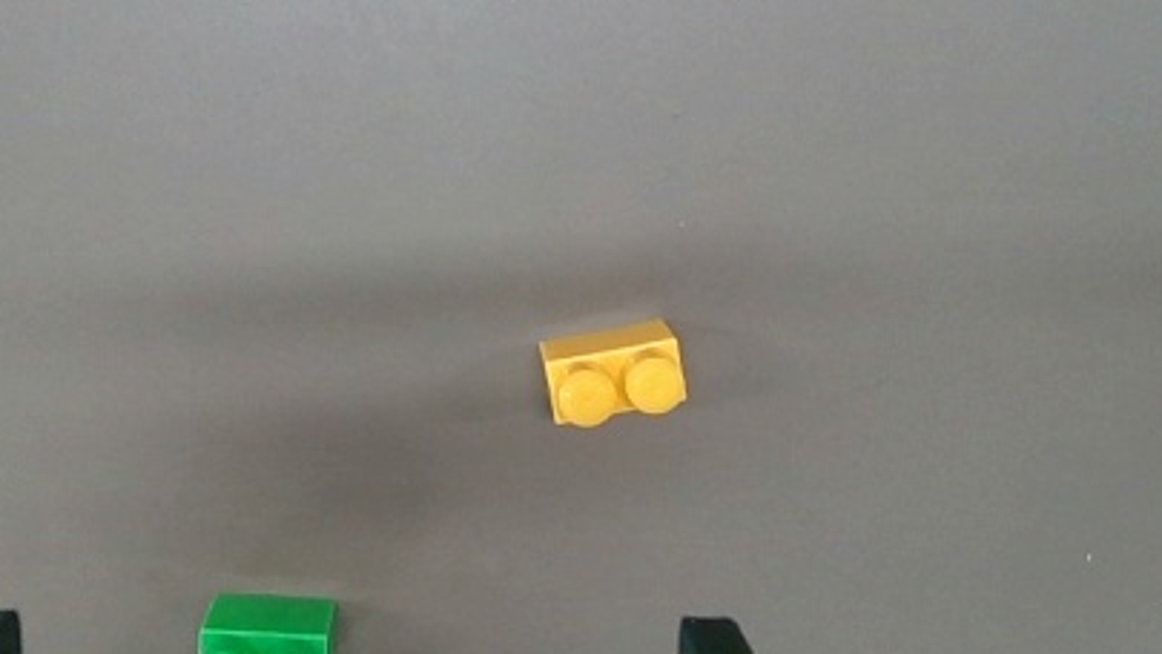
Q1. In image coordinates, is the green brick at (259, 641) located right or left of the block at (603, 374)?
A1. left

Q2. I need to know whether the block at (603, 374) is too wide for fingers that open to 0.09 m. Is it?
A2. no

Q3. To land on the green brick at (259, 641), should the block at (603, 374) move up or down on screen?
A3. down

